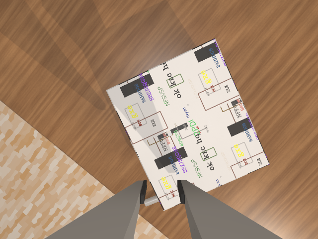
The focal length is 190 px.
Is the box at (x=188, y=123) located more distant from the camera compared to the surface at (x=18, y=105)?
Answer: no
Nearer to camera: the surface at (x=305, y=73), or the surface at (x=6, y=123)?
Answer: surface at (x=305, y=73)
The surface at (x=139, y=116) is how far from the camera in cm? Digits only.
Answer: 13.1
